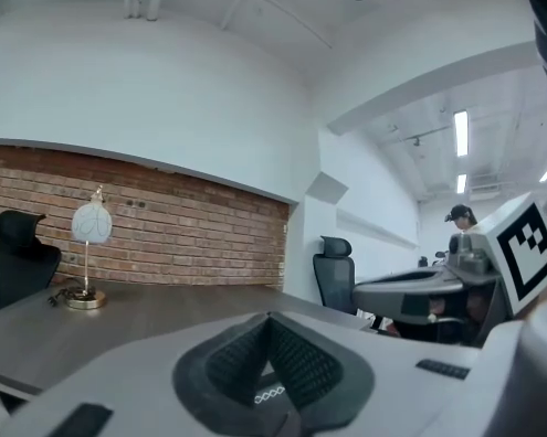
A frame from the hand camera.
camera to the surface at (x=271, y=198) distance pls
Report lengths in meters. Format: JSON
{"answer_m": 1.300}
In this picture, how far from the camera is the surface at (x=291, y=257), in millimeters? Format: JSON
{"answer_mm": 1264}
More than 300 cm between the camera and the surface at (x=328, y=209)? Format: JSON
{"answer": false}
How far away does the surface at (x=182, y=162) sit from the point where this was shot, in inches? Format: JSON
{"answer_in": 32.6}
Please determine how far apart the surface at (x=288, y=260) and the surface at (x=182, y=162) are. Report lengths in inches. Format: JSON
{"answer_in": 39.4}
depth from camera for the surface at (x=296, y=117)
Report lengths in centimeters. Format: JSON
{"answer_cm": 142.3}
